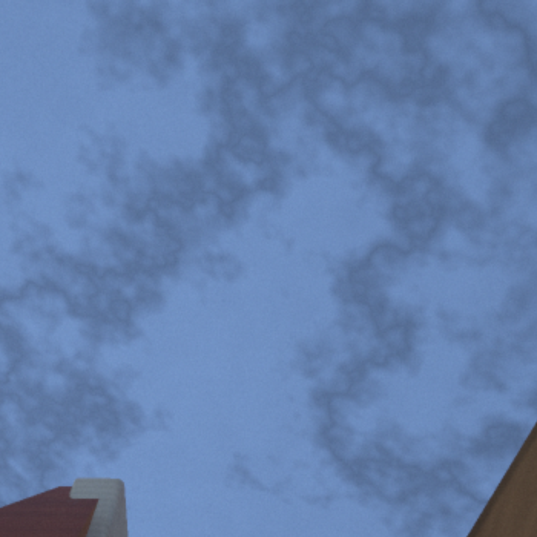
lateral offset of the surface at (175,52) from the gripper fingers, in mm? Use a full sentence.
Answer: In the left-right direction, the surface at (175,52) is displaced from the claw by 30 millimeters to the left.
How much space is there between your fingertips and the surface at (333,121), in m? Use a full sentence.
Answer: The Euclidean distance from the gripper fingertips to the surface at (333,121) is 0.063 meters.
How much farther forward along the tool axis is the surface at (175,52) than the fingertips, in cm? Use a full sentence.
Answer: Looking down the gripper's axis, the fingertips are behind the surface at (175,52) by 5.0 centimeters.
